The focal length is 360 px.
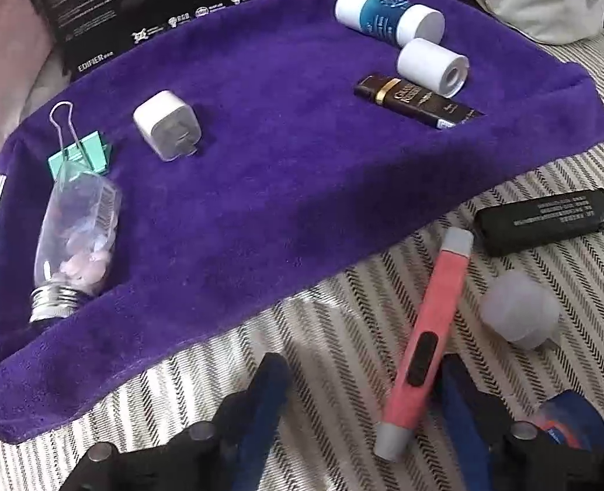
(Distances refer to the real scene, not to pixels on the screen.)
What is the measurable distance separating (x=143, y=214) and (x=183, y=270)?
7.5 cm

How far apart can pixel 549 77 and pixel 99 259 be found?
10.00 inches

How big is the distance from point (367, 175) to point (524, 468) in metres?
0.099

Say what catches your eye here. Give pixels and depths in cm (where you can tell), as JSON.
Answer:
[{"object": "dark box", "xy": [417, 100], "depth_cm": 17.1}, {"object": "purple towel", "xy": [274, 191]}, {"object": "white roll", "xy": [431, 62], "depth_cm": 16.9}, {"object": "pink pen", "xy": [429, 332], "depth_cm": 11.2}, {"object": "blue-labelled bottle", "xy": [388, 13], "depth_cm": 19.8}, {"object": "white charger", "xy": [166, 124], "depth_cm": 17.0}]

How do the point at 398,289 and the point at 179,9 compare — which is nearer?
the point at 398,289

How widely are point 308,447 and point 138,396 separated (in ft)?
0.237

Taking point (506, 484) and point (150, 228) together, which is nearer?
point (506, 484)

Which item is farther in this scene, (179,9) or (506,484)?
(179,9)

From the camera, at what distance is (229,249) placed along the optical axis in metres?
0.113

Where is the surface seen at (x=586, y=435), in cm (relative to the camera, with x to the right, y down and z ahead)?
(8.7, 5.9, 7.3)

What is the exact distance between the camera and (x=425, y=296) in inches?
4.76

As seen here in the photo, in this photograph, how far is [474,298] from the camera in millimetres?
126

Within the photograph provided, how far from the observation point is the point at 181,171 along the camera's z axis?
7.07 inches

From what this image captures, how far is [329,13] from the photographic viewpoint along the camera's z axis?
24.5 centimetres

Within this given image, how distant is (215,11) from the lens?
226 millimetres

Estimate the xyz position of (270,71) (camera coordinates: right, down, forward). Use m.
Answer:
(-0.025, -0.116, 0.220)

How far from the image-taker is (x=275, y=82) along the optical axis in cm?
21.2

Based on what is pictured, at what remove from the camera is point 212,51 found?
0.237m
